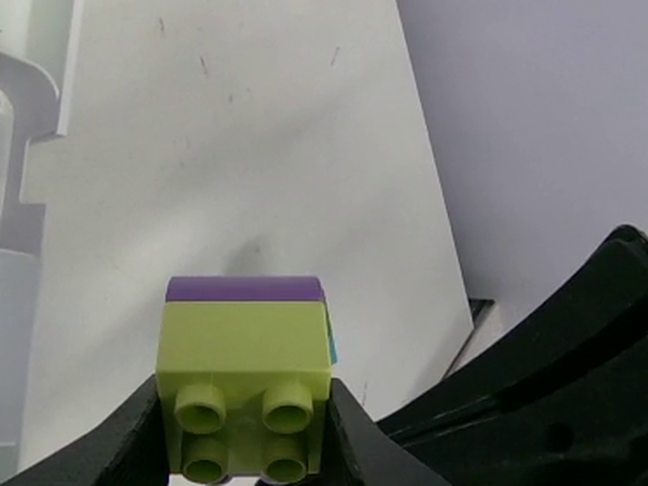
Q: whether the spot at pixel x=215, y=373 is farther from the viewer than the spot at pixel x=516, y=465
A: nope
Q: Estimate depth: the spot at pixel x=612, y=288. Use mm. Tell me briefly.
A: Estimated at 175 millimetres.
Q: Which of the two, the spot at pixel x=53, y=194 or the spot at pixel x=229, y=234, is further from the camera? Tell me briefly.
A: The spot at pixel x=229, y=234, I'd say.
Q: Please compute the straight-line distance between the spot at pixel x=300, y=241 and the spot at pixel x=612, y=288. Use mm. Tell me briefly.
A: 338 millimetres or so.
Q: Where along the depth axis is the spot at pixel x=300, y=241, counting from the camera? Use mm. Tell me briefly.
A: It's about 500 millimetres away.
